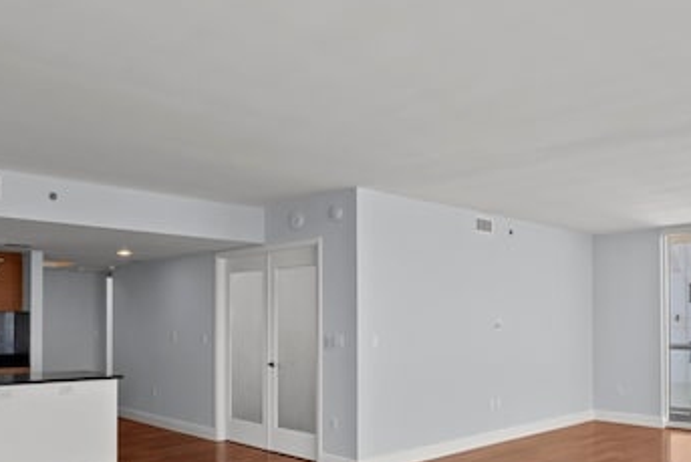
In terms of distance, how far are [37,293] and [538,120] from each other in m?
6.43

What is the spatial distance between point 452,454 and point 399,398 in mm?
983

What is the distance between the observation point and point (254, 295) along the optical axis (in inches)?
290

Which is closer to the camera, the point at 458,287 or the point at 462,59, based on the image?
the point at 462,59

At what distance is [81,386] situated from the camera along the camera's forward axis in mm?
5972

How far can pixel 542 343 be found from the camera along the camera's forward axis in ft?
27.2

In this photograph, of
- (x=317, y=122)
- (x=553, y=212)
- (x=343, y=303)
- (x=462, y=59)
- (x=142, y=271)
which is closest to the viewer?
(x=462, y=59)

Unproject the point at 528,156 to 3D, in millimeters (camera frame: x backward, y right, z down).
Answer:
(-5013, 1363, -538)

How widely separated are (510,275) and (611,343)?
232cm

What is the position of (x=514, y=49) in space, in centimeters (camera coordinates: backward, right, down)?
(-309, 76, -80)

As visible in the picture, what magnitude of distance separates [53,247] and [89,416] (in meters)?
2.35

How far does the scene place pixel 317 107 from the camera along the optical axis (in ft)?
12.8

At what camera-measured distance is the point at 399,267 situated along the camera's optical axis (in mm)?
6458

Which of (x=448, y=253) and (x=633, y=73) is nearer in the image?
(x=633, y=73)

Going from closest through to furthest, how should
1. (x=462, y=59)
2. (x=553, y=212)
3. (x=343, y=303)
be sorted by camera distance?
1. (x=462, y=59)
2. (x=343, y=303)
3. (x=553, y=212)

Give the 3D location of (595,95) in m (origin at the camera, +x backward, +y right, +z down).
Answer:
(-3.69, 1.35, -0.72)

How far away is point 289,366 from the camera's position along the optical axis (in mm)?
6828

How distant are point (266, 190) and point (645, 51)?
3802 mm

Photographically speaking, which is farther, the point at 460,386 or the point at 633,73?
the point at 460,386

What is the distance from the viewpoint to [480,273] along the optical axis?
24.4ft

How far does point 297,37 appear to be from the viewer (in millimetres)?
2950

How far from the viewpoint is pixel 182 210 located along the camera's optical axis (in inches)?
258

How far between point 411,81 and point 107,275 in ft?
27.1
